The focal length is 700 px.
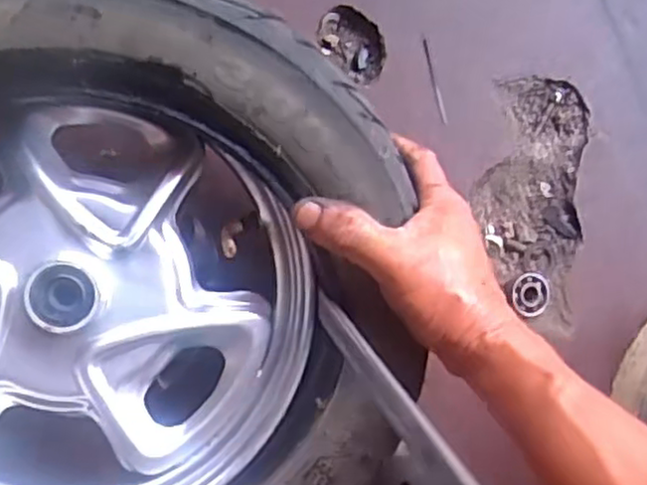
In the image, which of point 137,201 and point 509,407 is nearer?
point 509,407

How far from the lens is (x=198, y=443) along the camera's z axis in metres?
0.401

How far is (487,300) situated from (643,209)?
0.256 m

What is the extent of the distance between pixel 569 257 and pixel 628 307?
0.201ft

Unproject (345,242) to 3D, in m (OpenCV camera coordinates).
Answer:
(0.011, 0.000, 0.358)

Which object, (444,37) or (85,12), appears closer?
(85,12)

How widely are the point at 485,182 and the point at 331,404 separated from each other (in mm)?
224

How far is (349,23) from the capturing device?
1.656 ft

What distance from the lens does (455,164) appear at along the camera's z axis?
1.664ft

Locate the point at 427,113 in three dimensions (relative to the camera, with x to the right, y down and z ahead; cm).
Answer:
(7.5, -9.3, 50.6)

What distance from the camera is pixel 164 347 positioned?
0.394 m

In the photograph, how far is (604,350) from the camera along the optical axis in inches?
20.93

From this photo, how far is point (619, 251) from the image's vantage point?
535mm

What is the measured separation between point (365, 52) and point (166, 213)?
20.2 centimetres

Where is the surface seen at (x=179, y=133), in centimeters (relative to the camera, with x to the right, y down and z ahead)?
(-8.2, -6.2, 40.1)

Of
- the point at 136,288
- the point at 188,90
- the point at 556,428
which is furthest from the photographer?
the point at 136,288

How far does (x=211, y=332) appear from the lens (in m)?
0.399

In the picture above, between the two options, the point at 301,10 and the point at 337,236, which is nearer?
the point at 337,236

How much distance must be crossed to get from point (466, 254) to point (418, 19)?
0.218m

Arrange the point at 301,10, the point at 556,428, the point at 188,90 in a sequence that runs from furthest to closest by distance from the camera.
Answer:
the point at 301,10
the point at 188,90
the point at 556,428

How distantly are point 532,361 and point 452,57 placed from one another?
26.4 cm

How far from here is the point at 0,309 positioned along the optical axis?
37.2 cm

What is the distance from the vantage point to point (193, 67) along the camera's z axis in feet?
1.143
